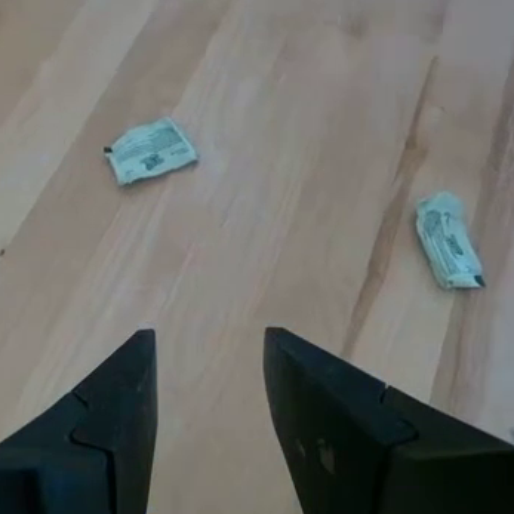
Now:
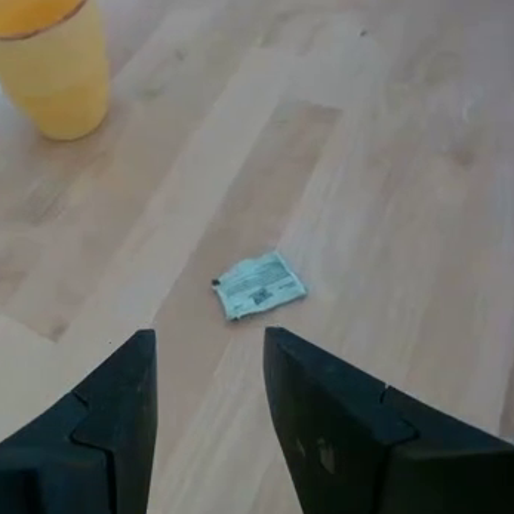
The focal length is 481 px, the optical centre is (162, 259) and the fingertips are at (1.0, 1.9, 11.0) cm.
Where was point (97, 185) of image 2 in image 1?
out of view
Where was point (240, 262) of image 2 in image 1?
[133, 129]
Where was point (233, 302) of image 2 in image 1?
[124, 168]
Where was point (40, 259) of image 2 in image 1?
out of view
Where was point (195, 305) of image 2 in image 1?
[86, 173]
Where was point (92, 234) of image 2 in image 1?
out of view
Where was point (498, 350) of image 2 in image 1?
[370, 208]
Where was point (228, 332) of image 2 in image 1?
[119, 198]
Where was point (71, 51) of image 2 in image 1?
out of view
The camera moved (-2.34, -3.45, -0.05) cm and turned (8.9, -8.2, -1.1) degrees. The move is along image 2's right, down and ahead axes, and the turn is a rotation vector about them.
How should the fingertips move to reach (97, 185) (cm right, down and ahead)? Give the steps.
Match in image 1: out of view, so can't triangulate
Depth ≈ 35.6 cm
Right of the camera = (x - centre x) × depth / focal length = (97 - 162) × 35.6 / 481 = -4.8 cm
Down from the camera = (y - centre y) × depth / focal length = (185 - 259) × 35.6 / 481 = -5.5 cm
From the fingertips = (right, down, depth) - fingertips = (-4.8, -5.5, 35.6) - (1.0, 1.9, 11.0) = (-5.8, -7.4, 24.6) cm
Between the fingers? no
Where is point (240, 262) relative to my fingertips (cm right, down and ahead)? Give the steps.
Match in image 1: (133, 129)
Lens distortion: small
Without the rotation = (133, 129) rotated by (-8.9, 8.2, 1.1) degrees = (204, 207)
Parallax in y = 207 - 262 = -55 px
Pixels from centre = 207 - 259 = -52 px
Depth = (focal length × move down - pixels from centre × move ahead) / parallax = (481 × (-3.45) - (-52) × (-0.05)) / (-55) = (-1659.45 - 2.6) / (-55) = -1662.05 / (-55) = 30.2 cm
Right of the camera = (x - centre x) × depth / focal length = (240 - 162) × 30.2 / 481 = 4.9 cm
Down from the camera = (y - centre y) × depth / focal length = (262 - 259) × 30.2 / 481 = 0.2 cm
From the fingertips = (right, down, depth) - fingertips = (4.9, 0.2, 30.2) - (1.0, 1.9, 11.0) = (3.9, -1.7, 19.2) cm
Between the fingers? no
